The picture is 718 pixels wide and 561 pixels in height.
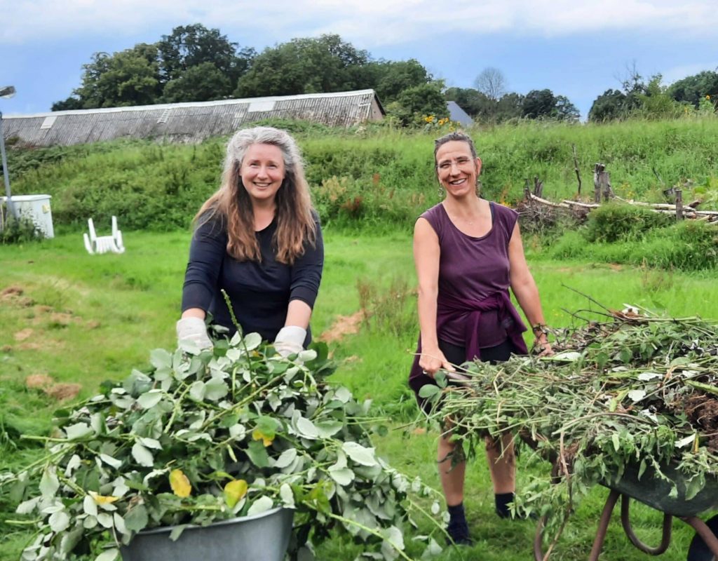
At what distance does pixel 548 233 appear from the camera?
10500 millimetres

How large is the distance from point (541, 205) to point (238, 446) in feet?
32.0

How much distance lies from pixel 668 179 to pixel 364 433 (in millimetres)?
11906

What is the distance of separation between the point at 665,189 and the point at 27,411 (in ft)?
30.3

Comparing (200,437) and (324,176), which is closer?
(200,437)

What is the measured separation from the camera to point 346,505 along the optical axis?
1.84 metres

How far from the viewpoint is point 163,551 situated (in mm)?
1718

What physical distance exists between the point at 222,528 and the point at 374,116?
969 inches

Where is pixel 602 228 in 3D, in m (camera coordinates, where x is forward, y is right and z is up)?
(9.67, 2.97, 0.64)

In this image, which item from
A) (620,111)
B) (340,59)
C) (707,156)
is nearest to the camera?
(707,156)

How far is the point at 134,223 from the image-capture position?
1487 centimetres

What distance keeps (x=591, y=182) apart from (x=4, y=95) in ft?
33.8

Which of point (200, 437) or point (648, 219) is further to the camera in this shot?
point (648, 219)

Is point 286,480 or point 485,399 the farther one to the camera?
point 485,399

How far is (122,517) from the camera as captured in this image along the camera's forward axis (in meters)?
1.67

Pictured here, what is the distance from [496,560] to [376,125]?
18530 millimetres

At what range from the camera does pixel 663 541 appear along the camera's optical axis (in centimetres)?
290

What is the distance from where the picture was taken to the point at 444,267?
9.82 ft

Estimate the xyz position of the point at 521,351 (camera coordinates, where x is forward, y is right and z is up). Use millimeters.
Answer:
(3096, 633, -278)

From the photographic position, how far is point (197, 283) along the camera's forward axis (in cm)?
279

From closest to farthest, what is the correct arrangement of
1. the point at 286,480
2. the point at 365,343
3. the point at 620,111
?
the point at 286,480
the point at 365,343
the point at 620,111

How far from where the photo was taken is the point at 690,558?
8.61ft

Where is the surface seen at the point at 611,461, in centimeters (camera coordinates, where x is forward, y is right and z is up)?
(189, 60, -43)
